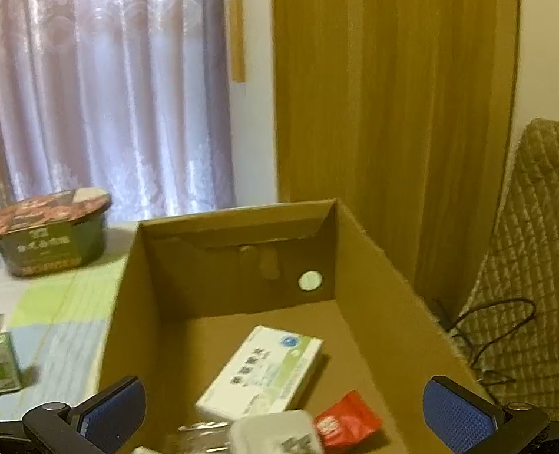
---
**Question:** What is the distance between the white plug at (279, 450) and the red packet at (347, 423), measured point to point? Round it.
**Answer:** 0.07 meters

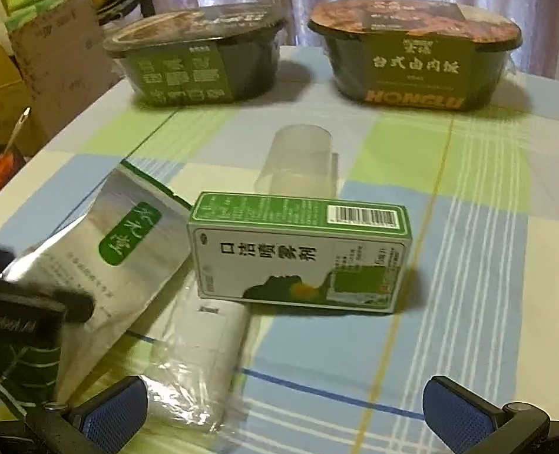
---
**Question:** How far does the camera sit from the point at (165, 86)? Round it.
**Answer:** 0.45 meters

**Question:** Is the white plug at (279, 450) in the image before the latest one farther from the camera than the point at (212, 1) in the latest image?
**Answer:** no

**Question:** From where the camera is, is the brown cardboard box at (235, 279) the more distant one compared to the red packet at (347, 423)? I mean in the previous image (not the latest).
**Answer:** yes

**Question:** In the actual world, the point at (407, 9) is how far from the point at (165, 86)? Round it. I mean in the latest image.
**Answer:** 0.27 meters

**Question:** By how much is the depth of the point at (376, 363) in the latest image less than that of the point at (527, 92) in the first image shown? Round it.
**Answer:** 0.54 meters

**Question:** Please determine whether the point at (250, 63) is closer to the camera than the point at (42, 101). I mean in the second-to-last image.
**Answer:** yes

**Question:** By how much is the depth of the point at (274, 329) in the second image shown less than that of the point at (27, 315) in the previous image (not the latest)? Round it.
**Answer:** 0.25 meters

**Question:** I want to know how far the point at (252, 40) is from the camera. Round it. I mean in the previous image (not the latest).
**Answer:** 0.86 meters

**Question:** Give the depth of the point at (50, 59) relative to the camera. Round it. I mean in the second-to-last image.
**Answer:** 1.31 meters

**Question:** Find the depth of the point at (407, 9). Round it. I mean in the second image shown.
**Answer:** 0.40 meters

